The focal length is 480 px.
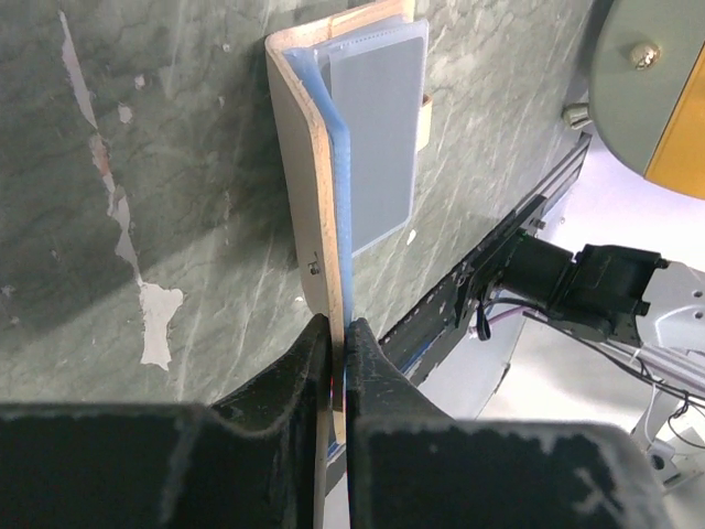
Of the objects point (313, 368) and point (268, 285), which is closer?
point (313, 368)

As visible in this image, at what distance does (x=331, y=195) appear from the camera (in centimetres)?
12.9

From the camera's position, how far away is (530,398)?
106.1 centimetres

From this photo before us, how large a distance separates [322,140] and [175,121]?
0.142 feet

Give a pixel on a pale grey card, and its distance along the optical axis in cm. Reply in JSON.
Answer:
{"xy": [380, 132], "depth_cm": 19.1}

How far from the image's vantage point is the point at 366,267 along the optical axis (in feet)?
0.878

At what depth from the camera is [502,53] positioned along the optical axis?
29.7 cm

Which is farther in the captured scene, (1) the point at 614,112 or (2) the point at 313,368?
(1) the point at 614,112

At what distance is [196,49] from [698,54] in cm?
41.4

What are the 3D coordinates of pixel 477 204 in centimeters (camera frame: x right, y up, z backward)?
(10.1, 4.8, -38.1)

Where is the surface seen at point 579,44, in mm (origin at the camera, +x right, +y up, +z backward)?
(209, 201, -429)

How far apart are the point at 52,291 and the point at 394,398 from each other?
0.098m

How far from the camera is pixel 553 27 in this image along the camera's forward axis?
353 mm

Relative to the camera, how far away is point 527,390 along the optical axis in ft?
3.492

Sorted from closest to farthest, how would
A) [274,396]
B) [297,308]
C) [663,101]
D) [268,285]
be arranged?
[274,396] < [268,285] < [297,308] < [663,101]

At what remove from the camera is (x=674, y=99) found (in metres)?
0.396

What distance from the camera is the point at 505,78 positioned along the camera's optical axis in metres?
0.319

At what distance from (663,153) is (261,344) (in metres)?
0.410
